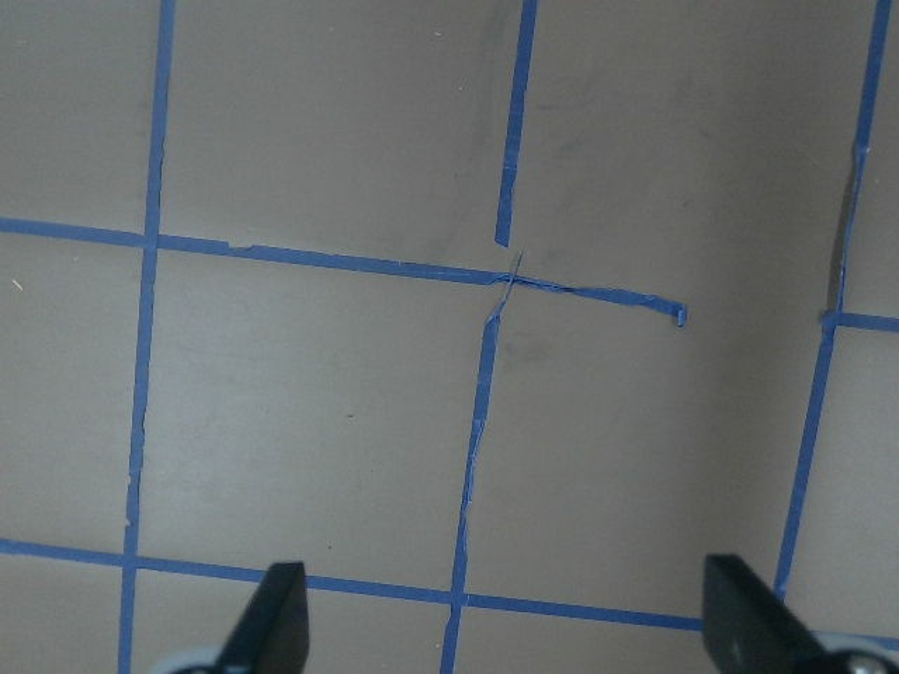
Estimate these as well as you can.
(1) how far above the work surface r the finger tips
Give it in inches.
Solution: 11.9 inches
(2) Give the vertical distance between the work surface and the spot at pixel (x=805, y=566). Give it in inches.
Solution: 0.0 inches
